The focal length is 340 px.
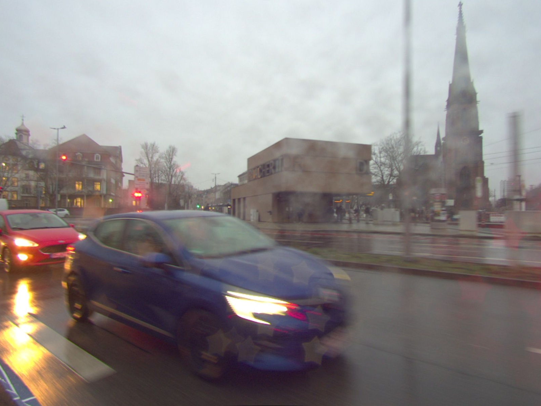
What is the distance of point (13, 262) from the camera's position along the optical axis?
7.69 meters

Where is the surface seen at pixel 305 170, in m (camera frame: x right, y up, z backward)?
(3.18, 2.87, -30.50)

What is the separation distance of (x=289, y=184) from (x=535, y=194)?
77.3 ft

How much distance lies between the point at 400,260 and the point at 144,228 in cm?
666

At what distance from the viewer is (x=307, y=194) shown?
33.4 metres

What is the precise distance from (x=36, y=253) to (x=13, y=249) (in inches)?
20.2

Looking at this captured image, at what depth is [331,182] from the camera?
3133 cm

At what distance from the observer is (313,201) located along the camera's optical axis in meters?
34.6

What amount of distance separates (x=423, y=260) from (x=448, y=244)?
5709mm

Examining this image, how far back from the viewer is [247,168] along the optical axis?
41.9 m

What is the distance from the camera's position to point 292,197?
111 feet

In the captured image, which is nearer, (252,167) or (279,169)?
(279,169)

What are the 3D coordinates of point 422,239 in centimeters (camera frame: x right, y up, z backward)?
(719, -167, -1604)

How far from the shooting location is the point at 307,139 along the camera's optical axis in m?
30.6

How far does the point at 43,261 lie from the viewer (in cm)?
779

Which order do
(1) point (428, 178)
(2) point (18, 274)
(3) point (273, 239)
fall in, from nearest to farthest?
(3) point (273, 239) < (2) point (18, 274) < (1) point (428, 178)

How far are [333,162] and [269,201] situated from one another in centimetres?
730

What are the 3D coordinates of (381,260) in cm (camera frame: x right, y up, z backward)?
(286, -143, -870)

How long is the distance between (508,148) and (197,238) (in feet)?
23.0

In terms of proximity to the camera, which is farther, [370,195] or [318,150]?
[370,195]

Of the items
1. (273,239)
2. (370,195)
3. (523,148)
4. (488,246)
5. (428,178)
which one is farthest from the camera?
(428,178)

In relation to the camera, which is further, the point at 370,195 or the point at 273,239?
the point at 370,195

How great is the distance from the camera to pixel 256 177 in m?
38.4
